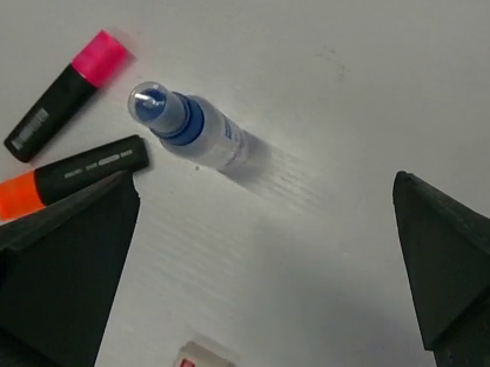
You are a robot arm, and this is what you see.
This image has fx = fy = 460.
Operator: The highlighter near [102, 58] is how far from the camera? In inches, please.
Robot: The highlighter near [102, 58] sits about 12.3 in away.
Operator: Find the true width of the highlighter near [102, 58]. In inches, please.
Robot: Just about 1.0 in.
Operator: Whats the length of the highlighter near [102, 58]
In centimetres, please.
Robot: Around 10.4 cm long.
